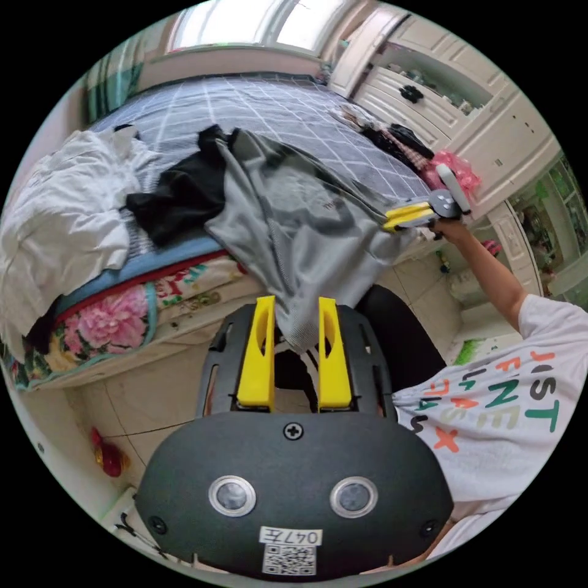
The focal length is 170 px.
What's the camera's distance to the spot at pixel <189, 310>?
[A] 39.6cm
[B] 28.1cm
[B] 28.1cm
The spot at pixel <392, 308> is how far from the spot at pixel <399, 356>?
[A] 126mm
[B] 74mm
[A] 126mm
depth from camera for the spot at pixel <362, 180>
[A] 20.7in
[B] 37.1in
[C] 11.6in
[A] 20.7in
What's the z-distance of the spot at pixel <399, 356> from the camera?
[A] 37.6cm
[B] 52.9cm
[A] 37.6cm
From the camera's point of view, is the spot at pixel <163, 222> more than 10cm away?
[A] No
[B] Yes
[B] Yes
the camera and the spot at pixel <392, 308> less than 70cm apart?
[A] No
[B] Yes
[B] Yes
